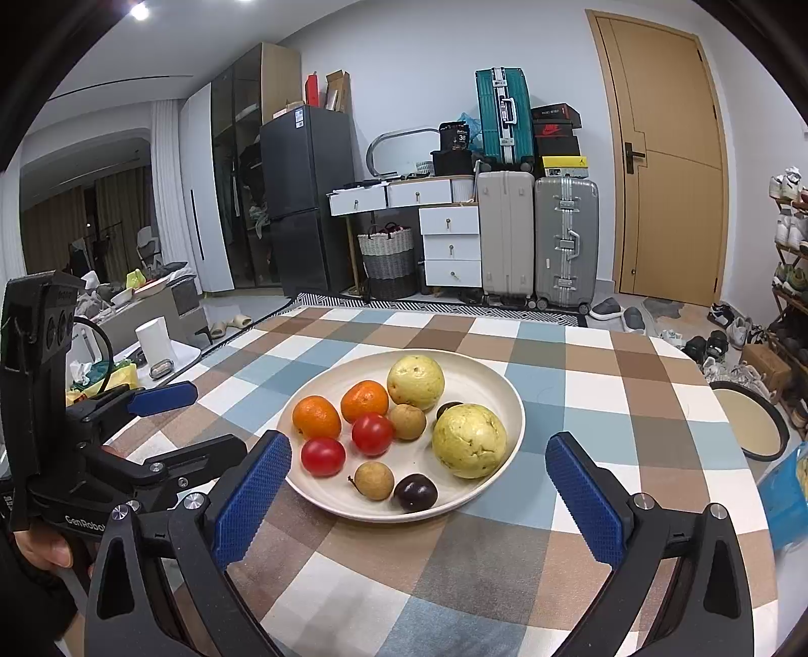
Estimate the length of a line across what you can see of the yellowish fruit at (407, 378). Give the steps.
Actual span ≈ 5.0 cm
Opposite edges: (388, 374), (444, 388)
Span in the image = √((444 − 388)² + (388 − 374)²) = 58 px
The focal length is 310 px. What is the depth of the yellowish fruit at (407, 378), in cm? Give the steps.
Distance from the camera = focal length × actual span / span in the image = 310 × 5.0 / 58 = 26.7 cm
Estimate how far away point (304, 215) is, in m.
2.04
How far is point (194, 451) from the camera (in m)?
0.11
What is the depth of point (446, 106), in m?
1.72
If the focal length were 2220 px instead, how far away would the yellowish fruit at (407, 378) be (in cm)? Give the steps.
Distance from the camera = focal length × actual span / span in the image = 2220 × 5.0 / 58 = 191.4 cm
